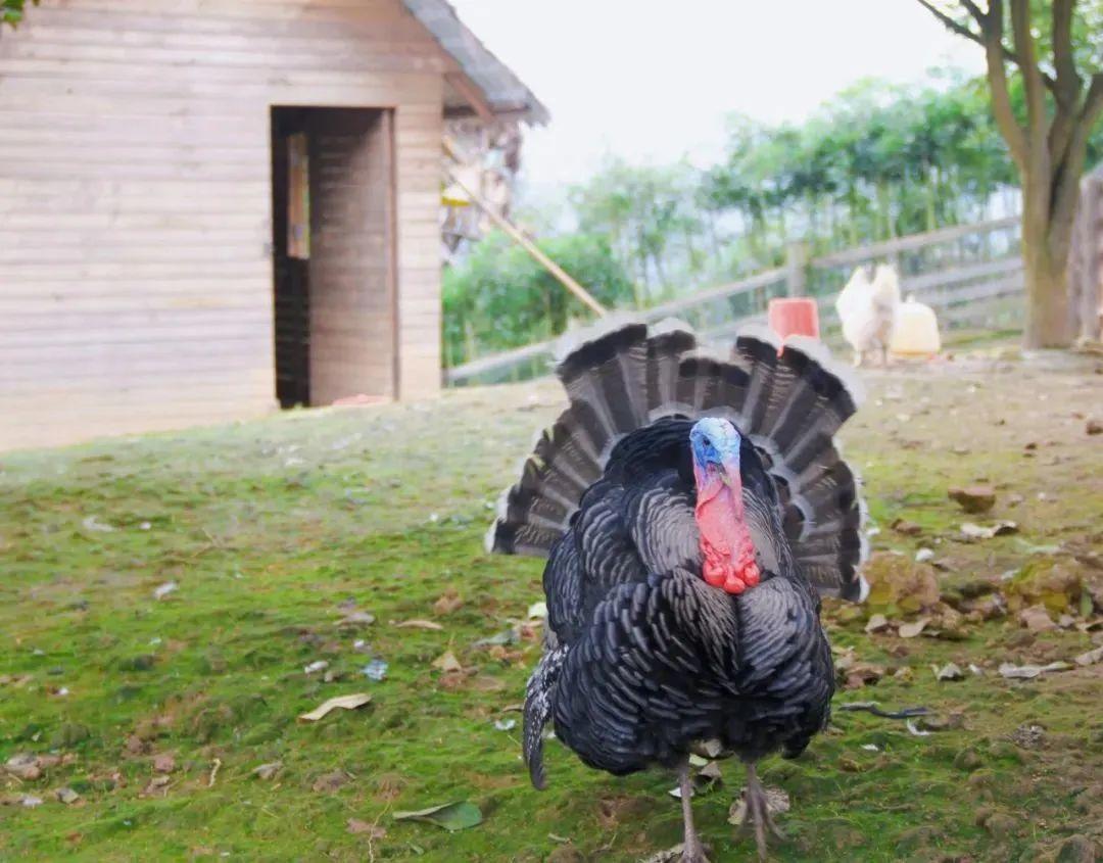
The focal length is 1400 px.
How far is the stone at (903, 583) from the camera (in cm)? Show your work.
Edge pixels: (868, 581), (938, 581)
Real size: about 24.9 cm
Size in pixels = 938 - 868 = 70 px
Depth = focal length * real size / size in pixels = 1400 * 24.9 / 70 = 498.0 cm
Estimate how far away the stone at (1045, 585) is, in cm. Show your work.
Edge pixels: (1002, 589), (1088, 591)
Real size: about 29.8 cm
Size in pixels = sqrt((1088 - 1002)^2 + (591 - 589)^2) = 86 px
Depth = focal length * real size / size in pixels = 1400 * 29.8 / 86 = 485.1 cm
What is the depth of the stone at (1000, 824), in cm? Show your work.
Edge pixels: (981, 824), (1018, 824)
Real size: about 8.6 cm
Size in pixels = 1018 - 981 = 37 px
Depth = focal length * real size / size in pixels = 1400 * 8.6 / 37 = 325.4 cm
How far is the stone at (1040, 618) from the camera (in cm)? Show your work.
Edge pixels: (1019, 622), (1055, 622)
Real size: about 12.3 cm
Size in pixels = 1055 - 1019 = 36 px
Depth = focal length * real size / size in pixels = 1400 * 12.3 / 36 = 478.3 cm
